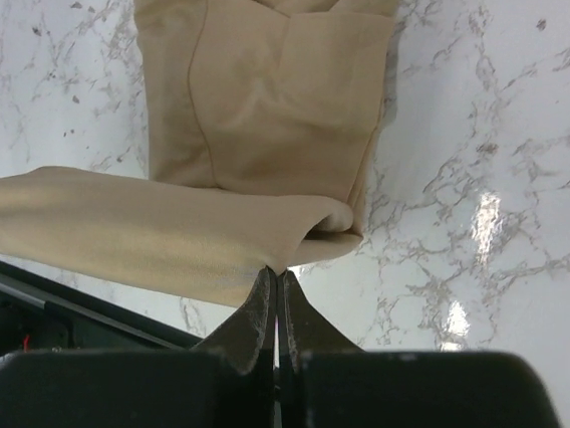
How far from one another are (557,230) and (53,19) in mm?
501

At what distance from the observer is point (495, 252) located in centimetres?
28.6

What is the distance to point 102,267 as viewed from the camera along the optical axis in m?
0.19

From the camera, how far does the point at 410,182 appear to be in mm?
301

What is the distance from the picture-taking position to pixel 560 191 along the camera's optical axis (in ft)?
0.87

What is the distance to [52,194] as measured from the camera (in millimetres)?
205

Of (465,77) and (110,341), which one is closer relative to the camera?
(465,77)

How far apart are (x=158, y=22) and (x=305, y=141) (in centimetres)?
17.0

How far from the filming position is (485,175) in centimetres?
28.1

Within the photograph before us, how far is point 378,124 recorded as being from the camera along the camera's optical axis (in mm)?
299

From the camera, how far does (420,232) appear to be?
0.30 meters

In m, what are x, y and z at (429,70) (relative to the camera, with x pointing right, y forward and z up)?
(0.104, 0.286, 0.103)

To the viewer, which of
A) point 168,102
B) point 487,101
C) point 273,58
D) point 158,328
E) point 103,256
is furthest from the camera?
point 158,328

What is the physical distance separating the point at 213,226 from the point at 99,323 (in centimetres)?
36.3

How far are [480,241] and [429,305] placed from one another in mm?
64

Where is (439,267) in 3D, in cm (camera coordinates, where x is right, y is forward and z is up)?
(11.9, 30.2, -4.2)

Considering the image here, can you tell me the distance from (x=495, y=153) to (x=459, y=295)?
0.358ft

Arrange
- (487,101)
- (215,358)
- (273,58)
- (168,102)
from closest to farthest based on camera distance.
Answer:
(215,358) < (487,101) < (273,58) < (168,102)

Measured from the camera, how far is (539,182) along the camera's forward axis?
269 mm

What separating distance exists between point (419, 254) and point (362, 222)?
0.05m

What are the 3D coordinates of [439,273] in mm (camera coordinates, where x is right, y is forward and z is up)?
(120, 303, -46)

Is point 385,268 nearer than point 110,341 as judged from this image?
Yes

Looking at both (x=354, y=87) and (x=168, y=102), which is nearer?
(x=354, y=87)
